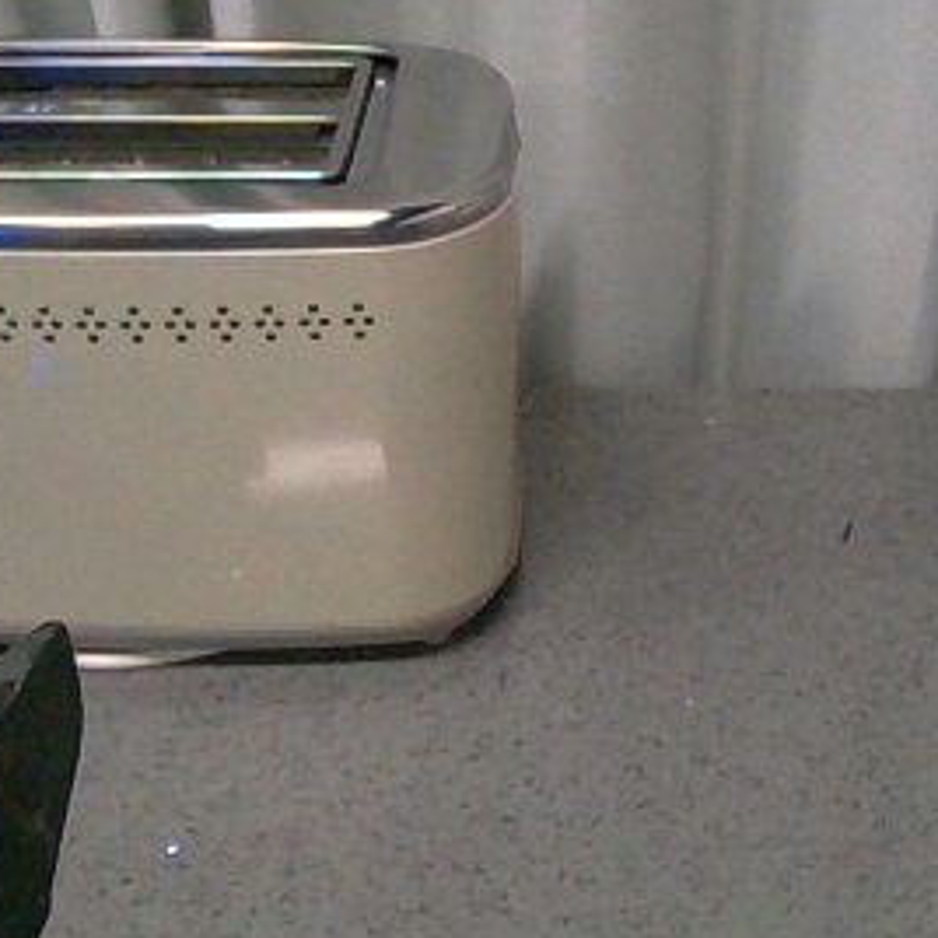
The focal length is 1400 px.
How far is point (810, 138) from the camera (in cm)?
63.1
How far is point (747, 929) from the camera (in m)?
0.40
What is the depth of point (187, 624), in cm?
48.1
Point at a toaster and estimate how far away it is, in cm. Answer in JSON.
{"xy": [138, 323], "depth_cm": 41.5}
